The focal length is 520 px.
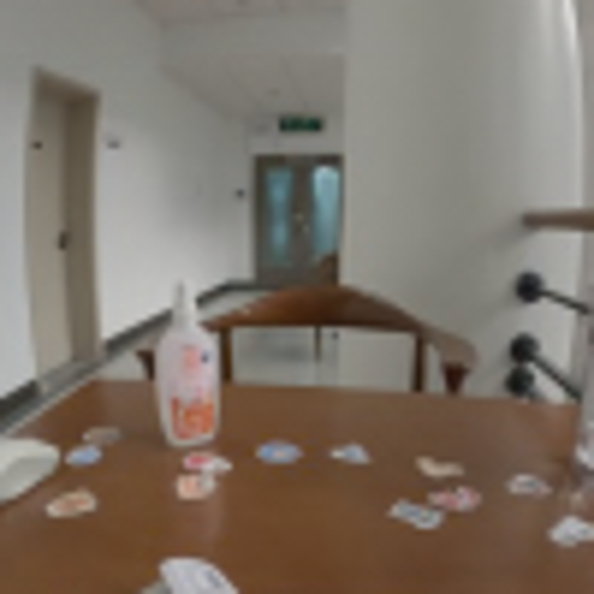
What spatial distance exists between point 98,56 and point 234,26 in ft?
5.332

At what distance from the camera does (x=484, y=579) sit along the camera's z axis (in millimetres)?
261

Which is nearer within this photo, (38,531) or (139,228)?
(38,531)

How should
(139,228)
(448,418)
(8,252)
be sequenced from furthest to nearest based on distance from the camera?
(139,228)
(8,252)
(448,418)

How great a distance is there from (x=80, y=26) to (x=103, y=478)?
3.854m

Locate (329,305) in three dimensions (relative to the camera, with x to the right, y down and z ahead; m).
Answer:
(0.073, 0.018, 1.179)

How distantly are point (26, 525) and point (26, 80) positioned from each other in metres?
3.217

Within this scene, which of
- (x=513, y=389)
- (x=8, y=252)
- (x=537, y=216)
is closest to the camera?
(x=537, y=216)

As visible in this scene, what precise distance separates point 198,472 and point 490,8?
1568 mm

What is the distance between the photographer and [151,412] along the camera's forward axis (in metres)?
0.553

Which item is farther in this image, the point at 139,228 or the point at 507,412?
the point at 139,228

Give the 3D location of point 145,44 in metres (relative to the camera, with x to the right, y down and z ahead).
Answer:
(-1.414, -2.485, 4.335)

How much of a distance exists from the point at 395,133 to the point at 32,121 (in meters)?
2.451

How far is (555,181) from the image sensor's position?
4.650 feet

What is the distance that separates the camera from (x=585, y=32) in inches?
207.04

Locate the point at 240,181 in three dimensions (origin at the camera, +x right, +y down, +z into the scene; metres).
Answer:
(-0.860, -1.813, 7.839)

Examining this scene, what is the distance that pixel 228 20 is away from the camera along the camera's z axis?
4641 mm

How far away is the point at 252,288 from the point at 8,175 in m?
5.272

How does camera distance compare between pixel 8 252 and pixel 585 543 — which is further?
pixel 8 252

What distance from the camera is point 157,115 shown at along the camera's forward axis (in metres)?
4.829

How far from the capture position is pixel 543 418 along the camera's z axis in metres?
0.533

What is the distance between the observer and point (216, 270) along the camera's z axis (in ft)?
23.414

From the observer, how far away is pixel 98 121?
11.862 feet
